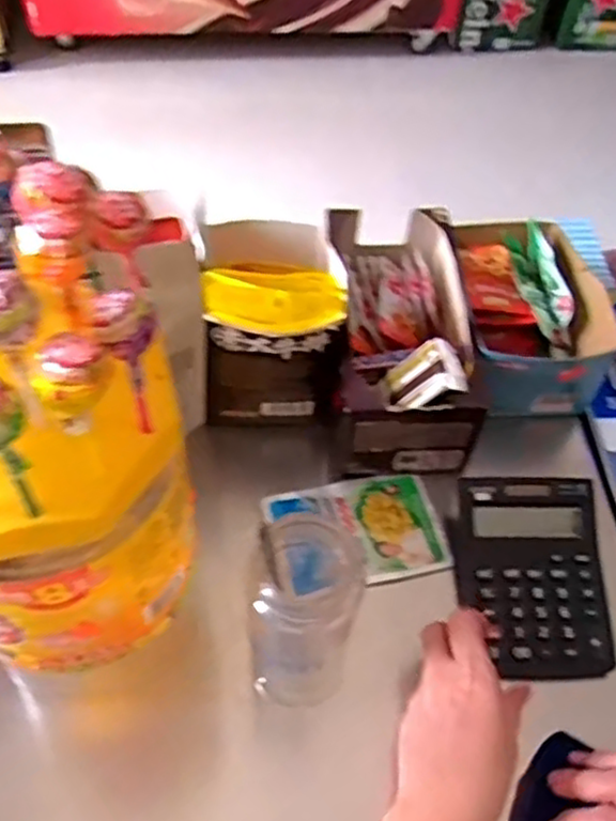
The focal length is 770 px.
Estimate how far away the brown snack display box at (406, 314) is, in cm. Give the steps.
Edge pixels: (414, 211), (419, 474)
Physical span ≈ 20.9 cm
Span in pixels = sqrt((419 - 414)^2 + (474 - 211)^2) = 263 px
Depth = focal length * physical span / span in pixels = 770 * 20.9 / 263 = 61.2 cm
